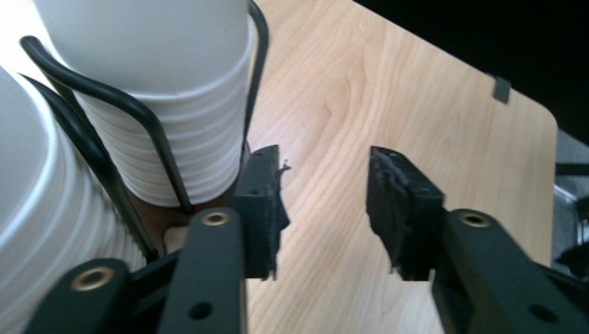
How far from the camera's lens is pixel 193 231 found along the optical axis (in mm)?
71

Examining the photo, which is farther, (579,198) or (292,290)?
(579,198)

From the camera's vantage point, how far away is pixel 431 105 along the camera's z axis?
347mm

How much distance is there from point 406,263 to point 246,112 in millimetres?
154

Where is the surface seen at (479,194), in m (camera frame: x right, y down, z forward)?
(0.183, 0.027, 0.296)

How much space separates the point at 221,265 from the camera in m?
0.06

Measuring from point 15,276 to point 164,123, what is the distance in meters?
0.07

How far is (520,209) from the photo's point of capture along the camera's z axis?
29.8 cm

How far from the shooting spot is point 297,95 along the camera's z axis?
0.31 meters

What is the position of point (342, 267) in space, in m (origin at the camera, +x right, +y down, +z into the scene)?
(0.036, 0.076, 0.229)

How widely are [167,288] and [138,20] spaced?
83 millimetres

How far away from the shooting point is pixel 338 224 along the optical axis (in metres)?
0.25

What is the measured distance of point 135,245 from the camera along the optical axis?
16.5cm

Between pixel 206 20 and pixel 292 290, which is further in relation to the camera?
pixel 292 290

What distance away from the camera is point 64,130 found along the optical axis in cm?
10.2

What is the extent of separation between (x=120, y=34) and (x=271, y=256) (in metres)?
0.09

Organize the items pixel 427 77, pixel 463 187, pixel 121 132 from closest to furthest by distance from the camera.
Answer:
pixel 121 132 < pixel 463 187 < pixel 427 77

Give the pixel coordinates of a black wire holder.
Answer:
(131, 110)
